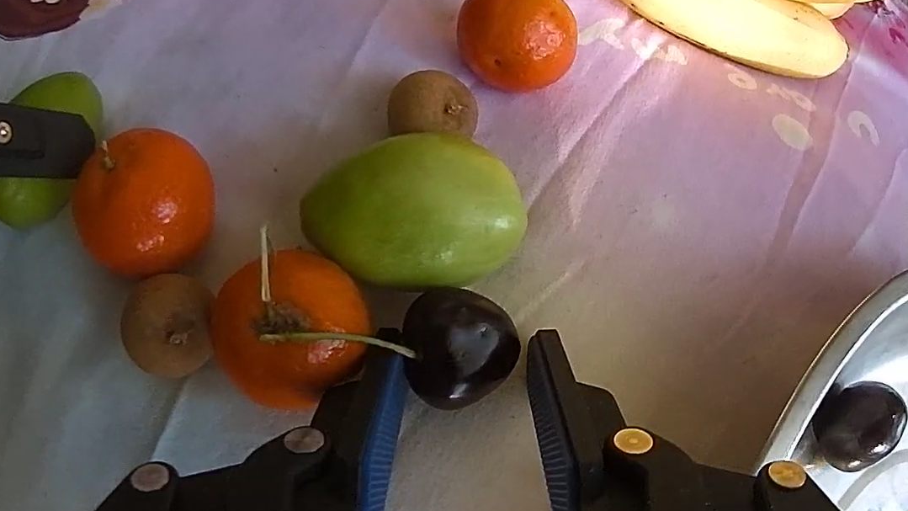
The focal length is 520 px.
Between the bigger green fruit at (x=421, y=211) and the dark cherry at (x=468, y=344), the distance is 0.031 m.
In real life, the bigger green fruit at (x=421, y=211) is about 0.053 m long.
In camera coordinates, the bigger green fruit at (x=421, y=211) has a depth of 0.114 m.
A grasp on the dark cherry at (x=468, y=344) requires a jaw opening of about 0.025 m.
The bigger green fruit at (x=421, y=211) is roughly 0.036 m across.
